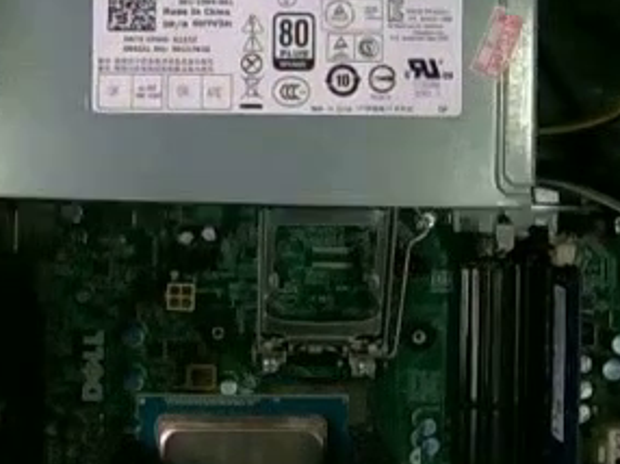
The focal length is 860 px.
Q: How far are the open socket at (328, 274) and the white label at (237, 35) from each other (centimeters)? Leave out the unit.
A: 16.3
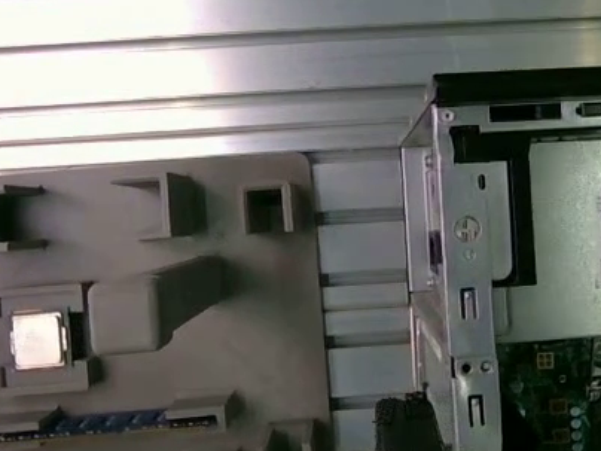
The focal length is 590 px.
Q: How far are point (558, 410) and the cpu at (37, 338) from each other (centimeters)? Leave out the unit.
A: 32.2
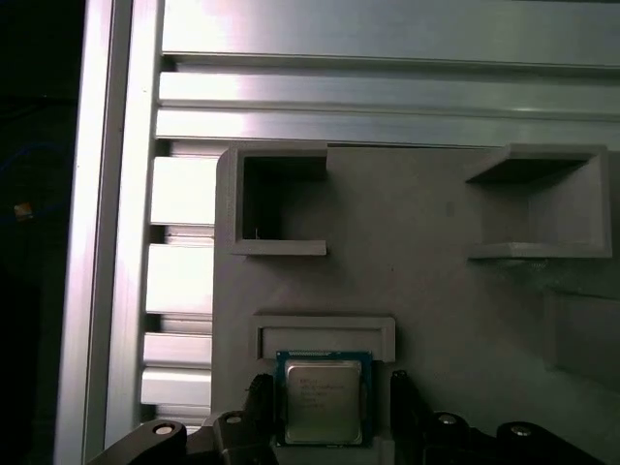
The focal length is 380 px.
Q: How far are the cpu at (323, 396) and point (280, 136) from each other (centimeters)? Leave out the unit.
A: 11.3
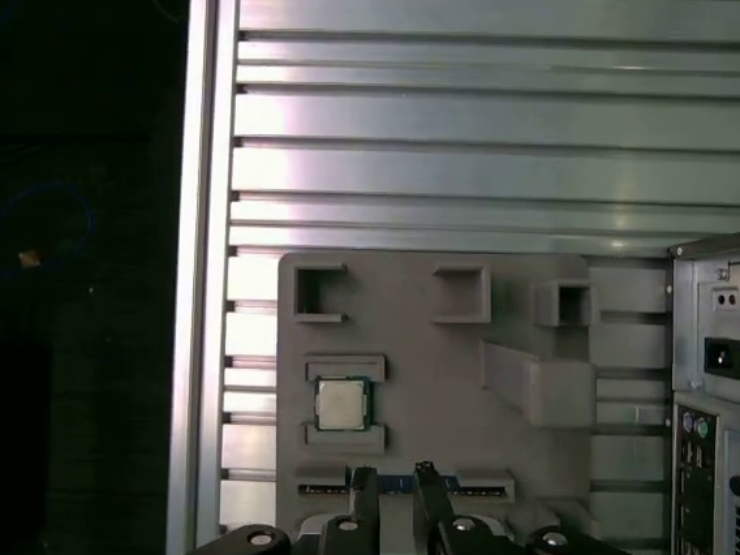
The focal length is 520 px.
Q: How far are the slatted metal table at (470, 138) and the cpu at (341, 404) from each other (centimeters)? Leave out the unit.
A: 21.1
